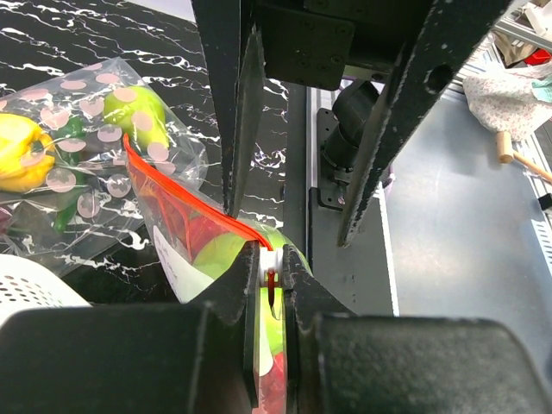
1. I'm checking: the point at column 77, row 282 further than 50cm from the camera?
no
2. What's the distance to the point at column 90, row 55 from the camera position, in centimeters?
Maybe 50.2cm.
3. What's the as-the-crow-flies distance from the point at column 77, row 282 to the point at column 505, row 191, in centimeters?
approx 74.8cm
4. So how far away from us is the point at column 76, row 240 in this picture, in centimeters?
About 37.1cm.
